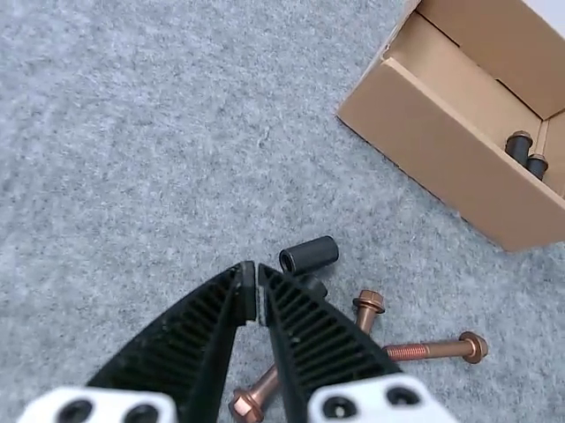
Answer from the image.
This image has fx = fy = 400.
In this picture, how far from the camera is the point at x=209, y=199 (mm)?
258 mm
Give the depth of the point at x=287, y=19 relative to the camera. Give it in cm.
34.0 cm
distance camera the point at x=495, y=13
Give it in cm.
35.6 cm
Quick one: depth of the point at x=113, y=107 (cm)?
26.4 cm
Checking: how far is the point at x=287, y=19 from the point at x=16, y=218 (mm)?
255 mm
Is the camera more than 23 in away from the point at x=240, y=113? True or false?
false
